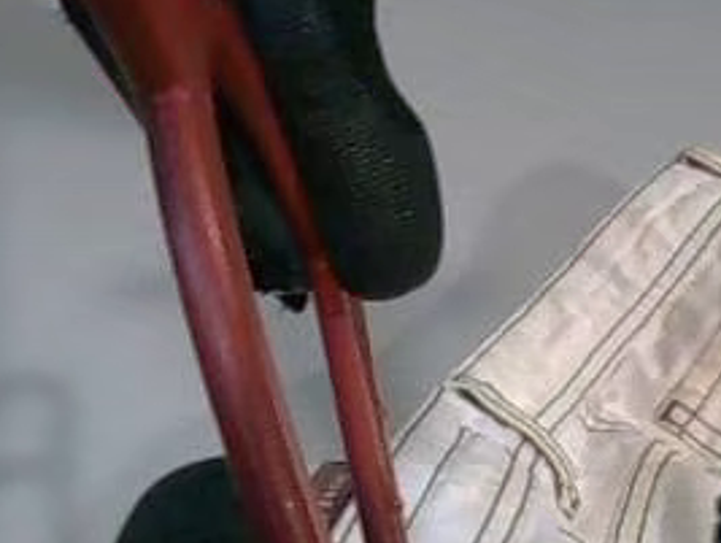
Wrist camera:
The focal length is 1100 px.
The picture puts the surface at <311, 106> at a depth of 105 mm.
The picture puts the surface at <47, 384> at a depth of 288 mm.
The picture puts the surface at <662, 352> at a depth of 320 mm.
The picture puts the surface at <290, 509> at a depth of 69 mm.
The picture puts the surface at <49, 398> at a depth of 285 mm.
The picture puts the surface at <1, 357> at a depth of 292 mm.
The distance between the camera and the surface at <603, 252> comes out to 344 mm.
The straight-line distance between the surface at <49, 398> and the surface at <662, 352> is 173 mm.
